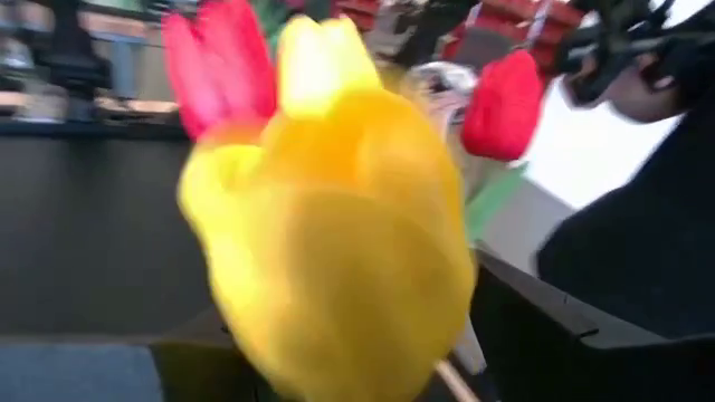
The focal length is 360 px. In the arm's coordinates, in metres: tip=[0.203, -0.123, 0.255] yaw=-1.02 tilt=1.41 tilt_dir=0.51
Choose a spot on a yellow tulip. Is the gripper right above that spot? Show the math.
Yellow tulip: pixel (321, 208)
Spot straight below the gripper: below the image
Gap right in the image ≈ -0.026 m
Gap up in the image ≈ -0.029 m (as if seen from straight overhead; perspective puts the point's pixel above the landing spot)
Image right, in the arm's axes = (cos(yaw), sin(yaw)) = (cos(-1.02), sin(-1.02)) = (0.523, -0.852)
Image up, in the arm's axes = (-sin(yaw), cos(yaw)) = (0.852, 0.523)
Move = gap right · image right + gap up · image up = -0.026 · (0.523, -0.852) + (-0.029) · (0.852, 0.523) = (-0.038, 0.007) m
Target = tip + move = (0.203, -0.123) + (-0.038, 0.007) = (0.165, -0.116) m
Distance to move = √((-0.038)² + 0.007²) = 0.039 m
Lined up (within 0.02 m)? 0.039 ≥ 0.02, so no
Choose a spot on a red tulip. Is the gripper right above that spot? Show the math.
Red tulip: pixel (219, 65)
Spot straight below the gripper: below the image
Gap right in the image ≈ -0.061 m
Gap up in the image ≈ 0.022 m
Image right, in the arm's axes = (cos(yaw), sin(yaw)) = (cos(-1.02), sin(-1.02)) = (0.523, -0.852)
Image up, in the arm's axes = (-sin(yaw), cos(yaw)) = (0.852, 0.523)
Move = gap right · image right + gap up · image up = -0.061 · (0.523, -0.852) + 0.022 · (0.852, 0.523) = (-0.013, 0.063) m
Target = tip + move = (0.203, -0.123) + (-0.013, 0.063) = (0.190, -0.060) m
Distance to move = √((-0.013)² + 0.063²) = 0.064 m
Lined up (within 0.02 m)? 0.064 ≥ 0.02, so no
